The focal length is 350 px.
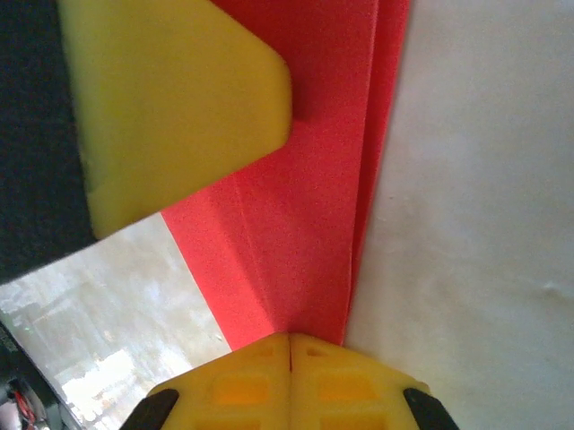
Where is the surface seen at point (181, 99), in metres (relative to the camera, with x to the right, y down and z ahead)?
(-0.014, -0.015, 0.045)

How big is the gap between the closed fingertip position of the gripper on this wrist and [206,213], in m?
0.044

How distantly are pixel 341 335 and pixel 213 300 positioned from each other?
0.143 ft

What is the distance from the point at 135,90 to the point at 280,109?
1.10 inches

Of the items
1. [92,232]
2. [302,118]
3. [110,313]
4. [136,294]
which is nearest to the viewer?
[92,232]

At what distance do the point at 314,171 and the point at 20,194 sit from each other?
49 millimetres

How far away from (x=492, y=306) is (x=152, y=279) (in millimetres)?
112

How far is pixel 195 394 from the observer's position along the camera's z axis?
0.203 ft

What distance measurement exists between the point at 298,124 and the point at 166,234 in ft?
0.222

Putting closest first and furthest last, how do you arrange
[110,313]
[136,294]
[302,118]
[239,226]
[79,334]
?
[302,118] → [239,226] → [136,294] → [110,313] → [79,334]

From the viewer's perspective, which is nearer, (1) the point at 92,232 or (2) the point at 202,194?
(1) the point at 92,232

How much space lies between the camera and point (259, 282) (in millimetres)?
93

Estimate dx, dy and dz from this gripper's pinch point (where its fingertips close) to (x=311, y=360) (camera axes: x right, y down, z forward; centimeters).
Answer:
(0.5, -0.5, -1.9)

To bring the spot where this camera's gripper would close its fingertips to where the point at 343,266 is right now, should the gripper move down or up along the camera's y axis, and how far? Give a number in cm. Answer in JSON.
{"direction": "up", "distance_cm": 2.5}

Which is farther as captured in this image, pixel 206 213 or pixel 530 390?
pixel 206 213

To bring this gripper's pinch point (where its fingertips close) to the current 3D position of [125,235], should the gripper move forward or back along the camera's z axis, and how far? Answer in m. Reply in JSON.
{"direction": "forward", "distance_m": 0.043}

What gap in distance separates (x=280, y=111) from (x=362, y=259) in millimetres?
34

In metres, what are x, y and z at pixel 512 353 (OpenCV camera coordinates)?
(0.039, 0.023, 0.060)

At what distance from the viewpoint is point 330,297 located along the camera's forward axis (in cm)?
8.0

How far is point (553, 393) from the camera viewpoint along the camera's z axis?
0.191ft

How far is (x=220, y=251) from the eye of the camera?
0.101 metres

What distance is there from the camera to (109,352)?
18.4cm

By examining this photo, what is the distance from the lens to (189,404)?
59 millimetres

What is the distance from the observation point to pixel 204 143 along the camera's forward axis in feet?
0.163

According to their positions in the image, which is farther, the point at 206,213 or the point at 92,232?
the point at 206,213

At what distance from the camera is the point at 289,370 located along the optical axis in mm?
70

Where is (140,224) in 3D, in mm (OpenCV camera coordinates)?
(-53, 2, 127)
